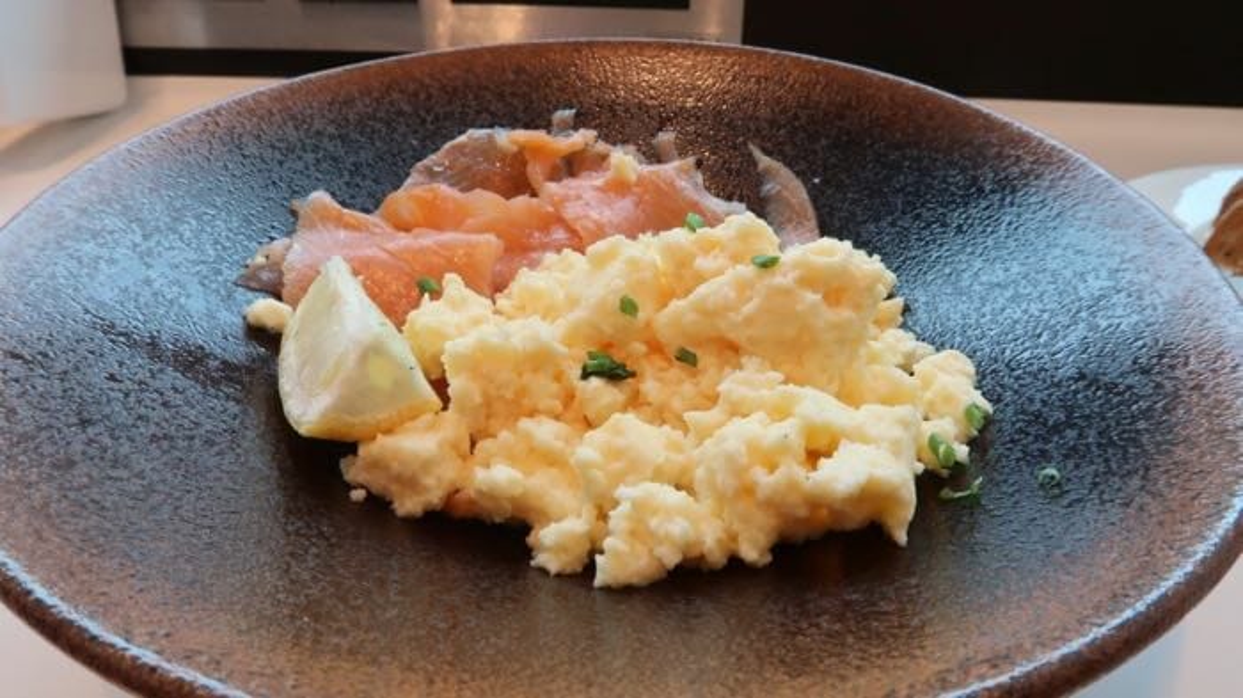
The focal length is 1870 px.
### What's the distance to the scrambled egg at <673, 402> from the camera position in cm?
Approx. 41.8 cm.

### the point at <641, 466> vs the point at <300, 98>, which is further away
The point at <300, 98>.

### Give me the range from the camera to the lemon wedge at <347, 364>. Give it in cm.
Approx. 41.7 cm.

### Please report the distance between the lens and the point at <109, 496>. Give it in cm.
Approx. 39.2 cm.

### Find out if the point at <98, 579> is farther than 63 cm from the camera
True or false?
False.

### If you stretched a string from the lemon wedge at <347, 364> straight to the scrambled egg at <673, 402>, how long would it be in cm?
Approx. 7.4 cm.

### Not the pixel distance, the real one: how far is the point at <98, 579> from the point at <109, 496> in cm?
Approx. 3.1 cm.

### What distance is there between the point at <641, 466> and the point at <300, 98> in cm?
Approx. 18.8 cm.

